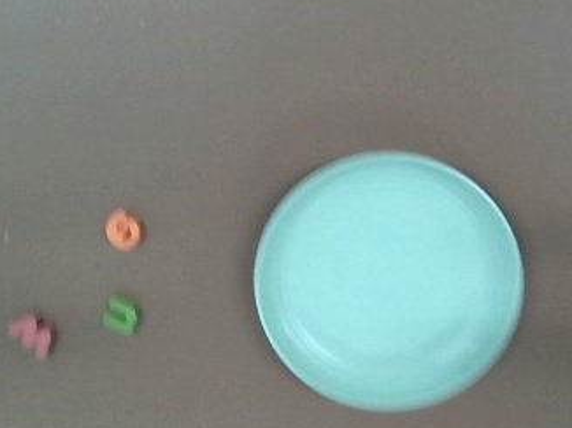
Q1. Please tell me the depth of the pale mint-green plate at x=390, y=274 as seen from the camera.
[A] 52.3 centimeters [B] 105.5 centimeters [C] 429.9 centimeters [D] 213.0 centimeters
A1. A

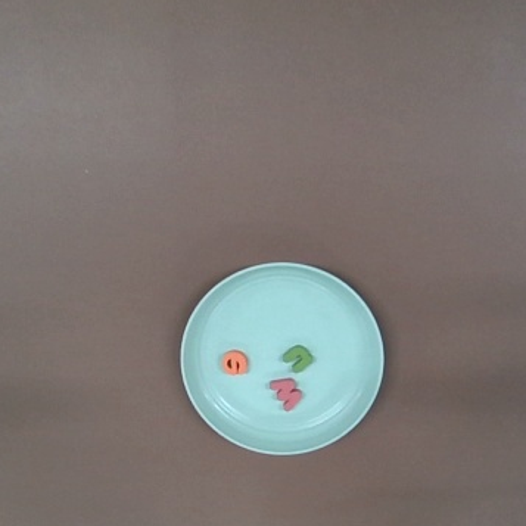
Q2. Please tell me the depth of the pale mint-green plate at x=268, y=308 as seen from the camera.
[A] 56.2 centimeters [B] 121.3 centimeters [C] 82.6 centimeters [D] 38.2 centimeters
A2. A

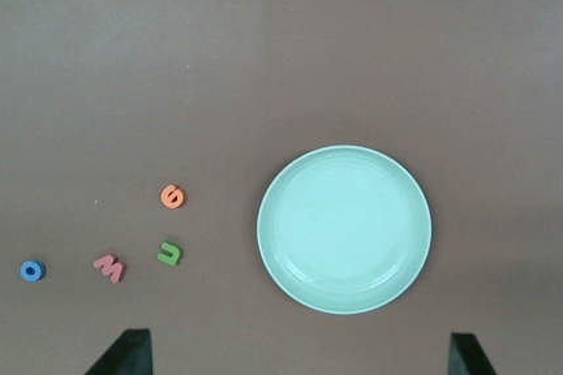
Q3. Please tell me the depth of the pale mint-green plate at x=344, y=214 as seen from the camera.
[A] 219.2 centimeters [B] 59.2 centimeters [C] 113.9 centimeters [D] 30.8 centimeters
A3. B

